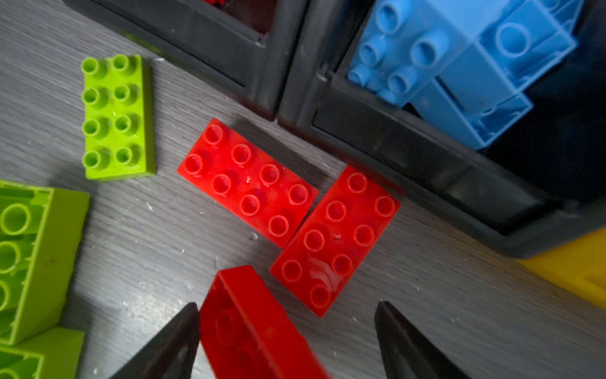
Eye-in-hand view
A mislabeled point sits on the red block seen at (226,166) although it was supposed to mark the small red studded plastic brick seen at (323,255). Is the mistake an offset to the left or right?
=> left
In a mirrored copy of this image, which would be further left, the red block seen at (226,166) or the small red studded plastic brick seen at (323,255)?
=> the small red studded plastic brick
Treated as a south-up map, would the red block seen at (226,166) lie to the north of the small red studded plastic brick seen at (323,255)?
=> no
